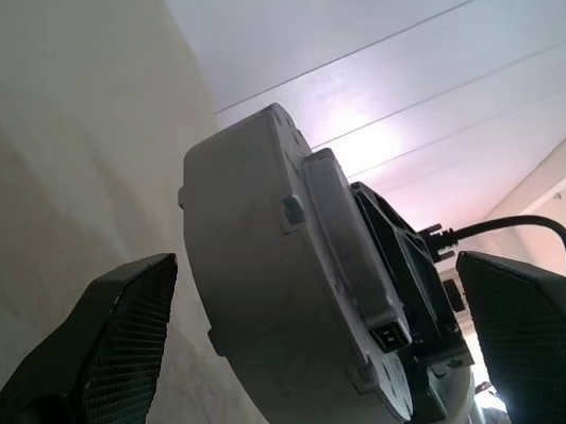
Q: What's the range from the camera to the spot at pixel <201, 149>? I need it in m. Answer in a sentence.
A: The picture puts the spot at pixel <201, 149> at a depth of 0.107 m.
Q: How far back from the lens is the spot at pixel <325, 85>? I need it in m. Answer in a sentence.
A: The camera is separated from the spot at pixel <325, 85> by 0.886 m.
Q: quick q: the spot at pixel <518, 320> farther from cam than the spot at pixel <10, 199>?
A: nope
Q: Relative to the camera, is the spot at pixel <12, 310> nearer than the spot at pixel <337, 302>?
A: nope
Q: Need depth of the spot at pixel <33, 258> from the camera. I need it in m. Answer in a sentence.
A: The range from the camera to the spot at pixel <33, 258> is 0.129 m.
Q: What is the direct line distance between the spot at pixel <337, 302> and the spot at pixel <518, 320>? I need it in m. Answer in a sentence.
A: distance from the spot at pixel <337, 302> to the spot at pixel <518, 320> is roughly 0.034 m
Q: What's the as-the-crow-flies distance from the spot at pixel <10, 199> to the spot at pixel <325, 85>? I need it in m. Answer in a sentence.
A: Going straight from the spot at pixel <10, 199> to the spot at pixel <325, 85> covers 0.817 m.
